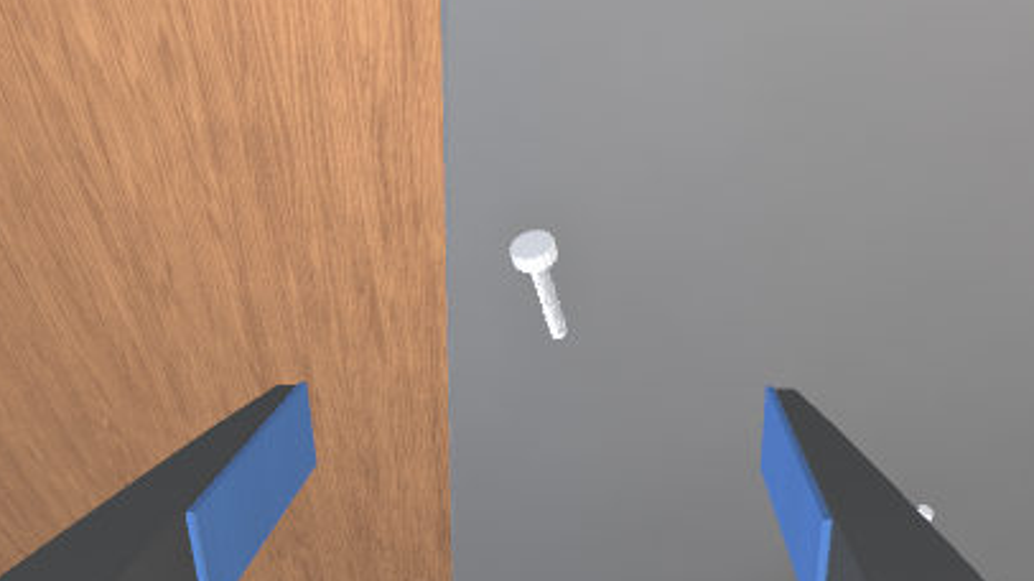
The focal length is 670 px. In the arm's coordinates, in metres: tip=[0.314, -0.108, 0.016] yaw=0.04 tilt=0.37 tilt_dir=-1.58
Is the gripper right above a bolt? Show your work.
Bolt: pixel (536, 258)
Spot straight below the gripper: (562, 223)
Offset right in the picture ≈ -0.006 m
Offset up in the picture ≈ -0.002 m
Picture right, in the arm's axes = (cos(yaw), sin(yaw)) = (cos(0.04), sin(0.04)) = (0.999, 0.040)
Picture up, in the arm's axes = (-sin(yaw), cos(yaw)) = (-0.040, 0.999)
Move = offset right × picture right + offset up × picture up = -0.006 × (0.999, 0.040) + (-0.002) × (-0.040, 0.999) = (-0.006, -0.002) m
Goal = tip + move = (0.314, -0.108) + (-0.006, -0.002) = (0.308, -0.110) m
Distance to move = √((-0.006)² + (-0.002)²) = 0.006 m
Lined up (within 0.02 m)? 0.006 < 0.02, so yes
